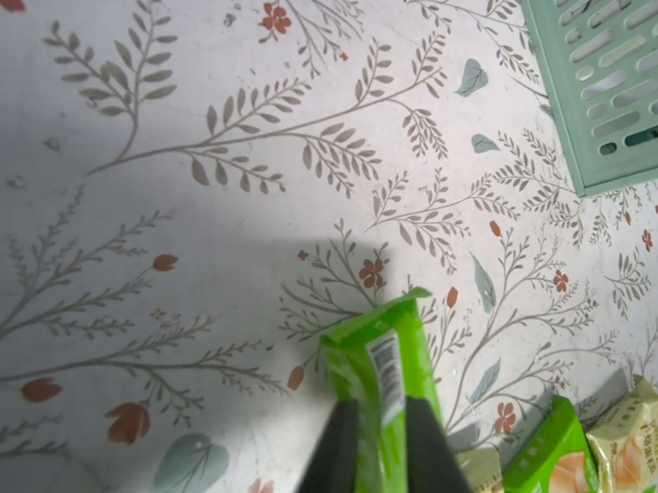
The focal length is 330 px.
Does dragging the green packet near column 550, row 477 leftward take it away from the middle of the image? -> no
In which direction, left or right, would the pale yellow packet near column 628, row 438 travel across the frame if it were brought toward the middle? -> left
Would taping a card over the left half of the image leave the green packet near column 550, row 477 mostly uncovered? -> yes
